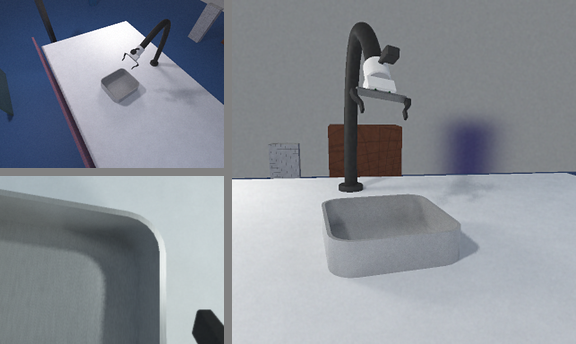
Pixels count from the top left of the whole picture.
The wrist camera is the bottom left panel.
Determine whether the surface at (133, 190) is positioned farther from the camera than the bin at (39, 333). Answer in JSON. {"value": true}
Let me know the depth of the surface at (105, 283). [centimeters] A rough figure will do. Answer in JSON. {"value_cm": 42}
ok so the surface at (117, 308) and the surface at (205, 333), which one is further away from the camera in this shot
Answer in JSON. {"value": "surface at (117, 308)"}
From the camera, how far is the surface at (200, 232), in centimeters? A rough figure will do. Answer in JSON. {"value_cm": 50}
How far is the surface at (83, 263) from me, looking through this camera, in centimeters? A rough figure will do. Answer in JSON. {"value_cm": 42}
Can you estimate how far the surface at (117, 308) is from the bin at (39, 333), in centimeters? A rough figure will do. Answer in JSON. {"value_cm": 11}
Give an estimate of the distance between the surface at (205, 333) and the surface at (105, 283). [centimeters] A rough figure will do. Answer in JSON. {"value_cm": 31}
